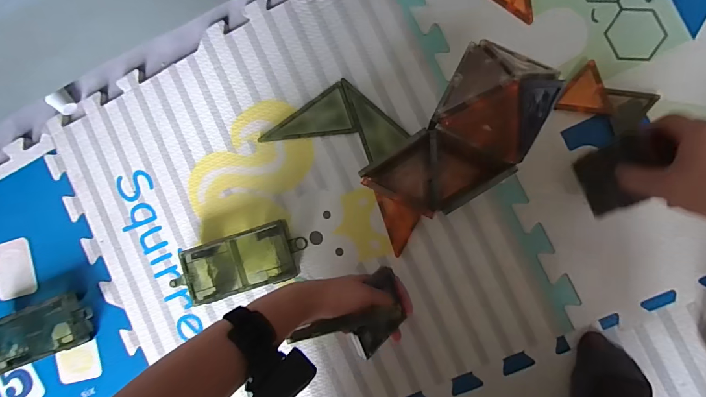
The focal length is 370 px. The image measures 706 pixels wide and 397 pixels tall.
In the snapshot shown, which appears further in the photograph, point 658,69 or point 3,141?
point 3,141

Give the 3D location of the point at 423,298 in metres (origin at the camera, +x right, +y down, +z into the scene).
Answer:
(0.093, 0.131, 0.486)

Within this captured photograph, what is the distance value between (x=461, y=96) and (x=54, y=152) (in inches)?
23.61

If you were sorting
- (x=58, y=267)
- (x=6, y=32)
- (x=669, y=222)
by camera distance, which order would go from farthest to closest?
1. (x=58, y=267)
2. (x=6, y=32)
3. (x=669, y=222)

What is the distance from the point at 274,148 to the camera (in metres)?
0.514

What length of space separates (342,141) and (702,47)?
0.447m

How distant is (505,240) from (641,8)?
12.87 inches

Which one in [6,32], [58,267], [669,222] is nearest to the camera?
[669,222]

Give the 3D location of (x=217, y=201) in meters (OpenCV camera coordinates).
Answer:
(-0.192, 0.004, 0.520)

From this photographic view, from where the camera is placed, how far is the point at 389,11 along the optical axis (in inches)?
19.35

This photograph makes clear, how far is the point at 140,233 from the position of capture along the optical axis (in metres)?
0.542

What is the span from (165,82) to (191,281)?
0.291 m

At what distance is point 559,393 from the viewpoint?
0.459 m

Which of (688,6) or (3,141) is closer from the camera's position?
(688,6)

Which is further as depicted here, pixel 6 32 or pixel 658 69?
pixel 6 32

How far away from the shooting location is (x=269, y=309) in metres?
0.364

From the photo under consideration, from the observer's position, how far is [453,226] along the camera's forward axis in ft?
1.568

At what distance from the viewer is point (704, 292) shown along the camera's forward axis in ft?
1.438

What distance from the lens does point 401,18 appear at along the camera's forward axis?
0.490m

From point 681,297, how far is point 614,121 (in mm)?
225

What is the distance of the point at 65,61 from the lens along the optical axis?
24.89 inches

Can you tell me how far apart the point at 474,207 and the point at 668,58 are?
0.290 metres

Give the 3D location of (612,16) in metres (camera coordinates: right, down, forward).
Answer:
(0.320, -0.225, 0.456)
